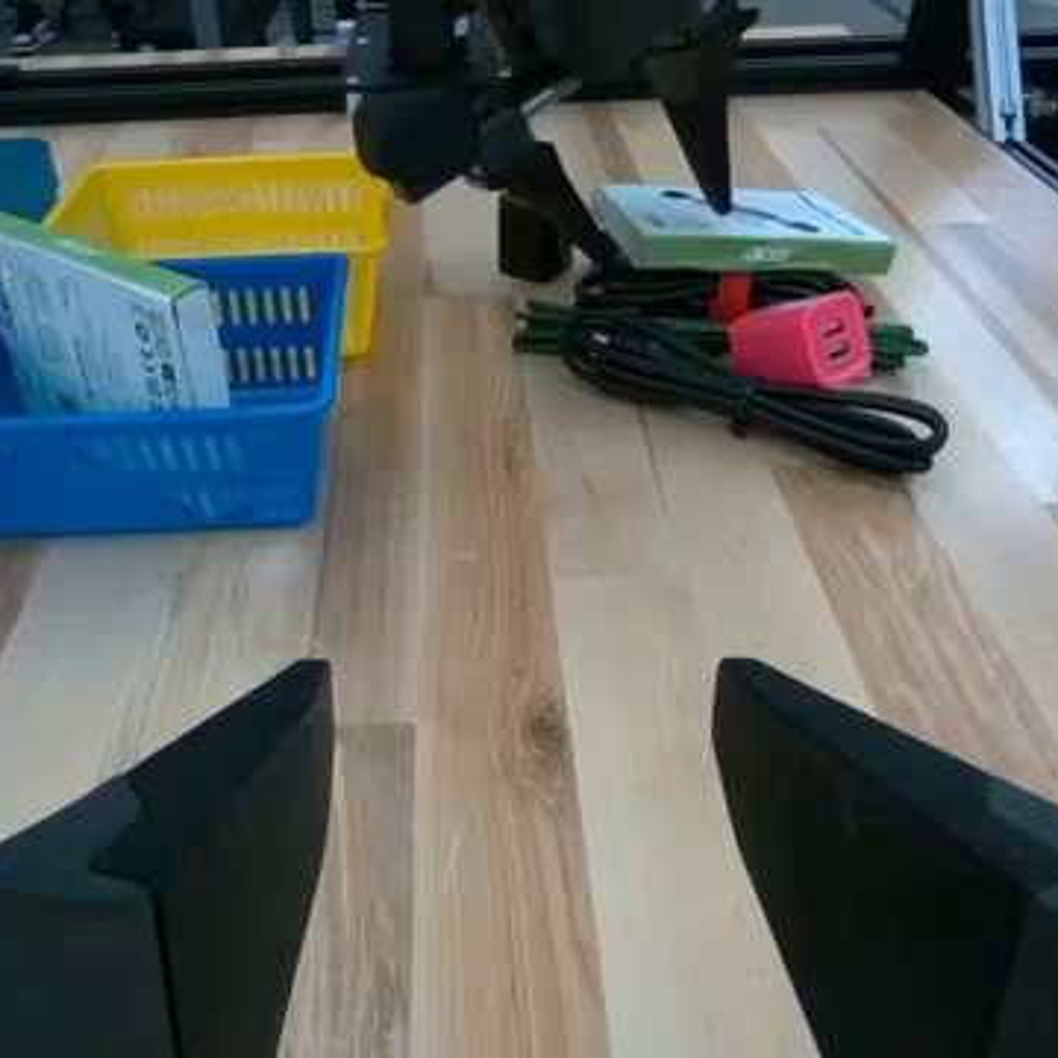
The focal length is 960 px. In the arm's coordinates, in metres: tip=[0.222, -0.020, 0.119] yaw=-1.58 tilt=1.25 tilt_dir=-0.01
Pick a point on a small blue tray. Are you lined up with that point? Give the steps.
Small blue tray: pixel (116, 427)
Going straight down, the gripper lands: below the image
Offset right in the image ≈ -0.116 m
Offset up in the image ≈ 0.182 m
Image right, in the arm's axes = (cos(yaw), sin(yaw)) = (cos(-1.58), sin(-1.58)) = (-0.009, -1.000)
Image up, in the arm's axes = (-sin(yaw), cos(yaw)) = (1.000, -0.009)
Move = offset right × image right + offset up × image up = -0.116 × (-0.009, -1.000) + 0.182 × (1.000, -0.009) = (0.183, 0.114) m
Target = tip + move = (0.222, -0.020) + (0.183, 0.114) = (0.405, 0.094) m
Length of the move = √(0.183² + 0.114²) = 0.216 m
Lined up (within 0.02 m)? 0.216 ≥ 0.02, so no
